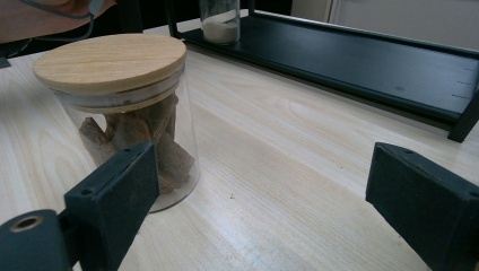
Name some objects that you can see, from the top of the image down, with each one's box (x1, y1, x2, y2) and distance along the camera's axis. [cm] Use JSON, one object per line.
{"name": "black metal rack", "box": [166, 0, 479, 142], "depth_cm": 26.3}
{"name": "glass jar", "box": [200, 0, 240, 45], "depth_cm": 34.3}
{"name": "glass jar", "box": [34, 34, 199, 211], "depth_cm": 9.7}

